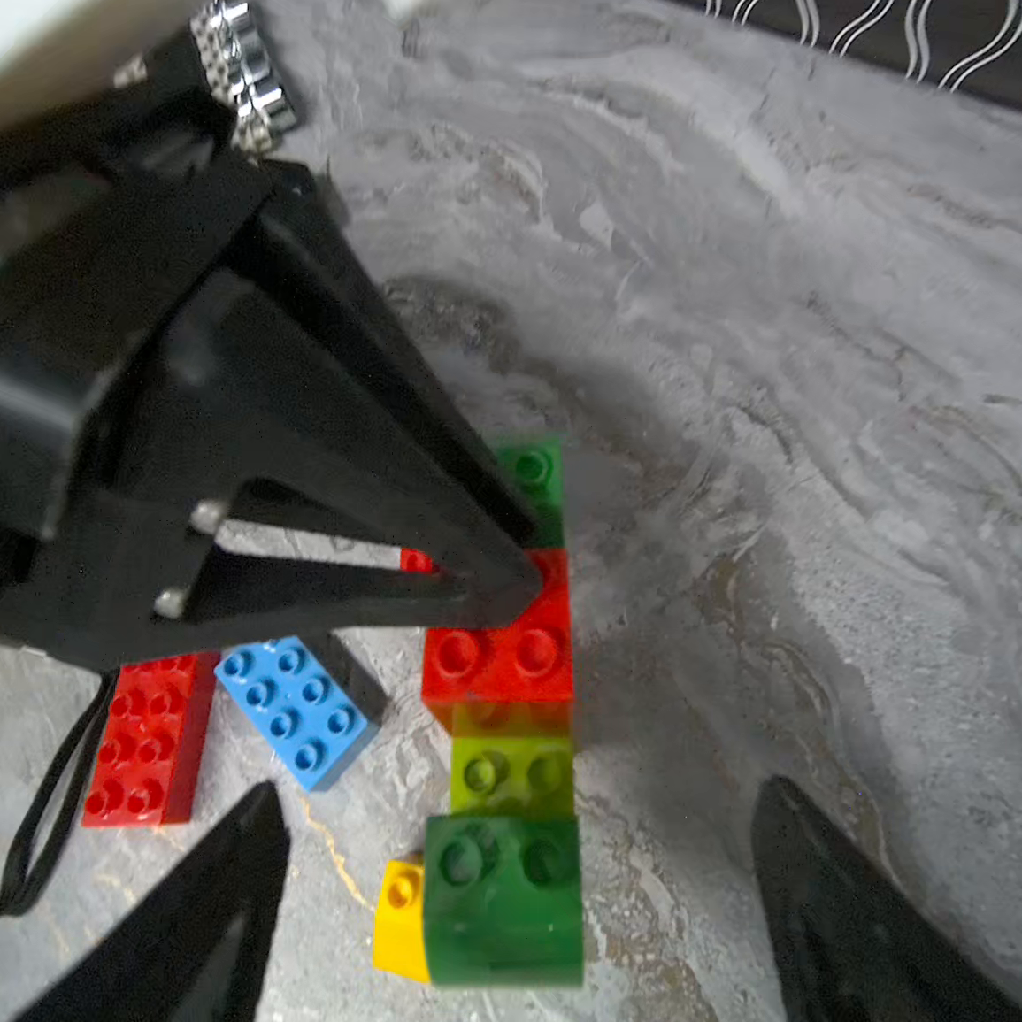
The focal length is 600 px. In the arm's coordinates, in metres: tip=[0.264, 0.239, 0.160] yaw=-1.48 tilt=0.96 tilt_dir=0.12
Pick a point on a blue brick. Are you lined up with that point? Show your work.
Blue brick: at (278, 680)
Spot straight below the gripper: (535, 821)
Offset right in the picture ≈ -0.107 m
Offset up in the picture ≈ 0.047 m
Picture right, in the arm's axes = (cos(yaw), sin(yaw)) = (cos(-1.48), sin(-1.48)) = (0.091, -0.996)
Picture up, in the arm's axes = (-sin(yaw), cos(yaw)) = (0.996, 0.091)
Move = offset right × picture right + offset up × picture up = -0.107 × (0.091, -0.996) + 0.047 × (0.996, 0.091) = (0.037, 0.111) m
New position = tip + move = (0.264, 0.239) + (0.037, 0.111) = (0.301, 0.350) m
Distance to move = √(0.037² + 0.111²) = 0.117 m
Lined up (within 0.02 m)? 0.117 ≥ 0.02, so no
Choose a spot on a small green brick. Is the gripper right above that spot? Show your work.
Small green brick: at (502, 905)
Spot straight below the gripper: (535, 821)
Offset right in the picture ≈ -0.006 m
Offset up in the picture ≈ -0.013 m
Picture right, in the arm's axes = (cos(yaw), sin(yaw)) = (cos(-1.48), sin(-1.48)) = (0.091, -0.996)
Picture up, in the arm's axes = (-sin(yaw), cos(yaw)) = (0.996, 0.091)
Move = offset right × picture right + offset up × picture up = -0.006 × (0.091, -0.996) + (-0.013) × (0.996, 0.091) = (-0.013, 0.005) m
New position = tip + move = (0.264, 0.239) + (-0.013, 0.005) = (0.251, 0.244) m
Distance to move = √((-0.013)² + 0.005²) = 0.014 m
Lined up (within 0.02 m)? 0.014 < 0.02, so yes
